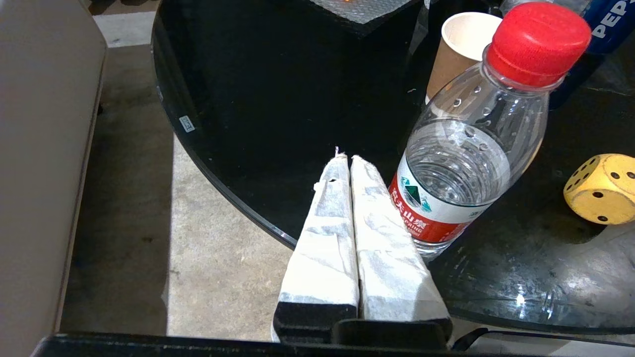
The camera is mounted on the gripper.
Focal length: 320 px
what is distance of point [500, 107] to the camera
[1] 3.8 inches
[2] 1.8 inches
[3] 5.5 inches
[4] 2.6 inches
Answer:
[3] 5.5 inches
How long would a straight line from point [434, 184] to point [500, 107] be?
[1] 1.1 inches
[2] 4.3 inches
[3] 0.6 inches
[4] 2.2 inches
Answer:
[4] 2.2 inches
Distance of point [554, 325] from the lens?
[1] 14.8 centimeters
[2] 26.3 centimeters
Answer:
[2] 26.3 centimeters
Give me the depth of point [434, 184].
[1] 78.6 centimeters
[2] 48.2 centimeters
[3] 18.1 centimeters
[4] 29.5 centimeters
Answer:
[3] 18.1 centimeters
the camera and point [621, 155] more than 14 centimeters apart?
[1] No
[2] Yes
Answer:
[2] Yes
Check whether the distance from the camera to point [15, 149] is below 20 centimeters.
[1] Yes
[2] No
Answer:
[2] No
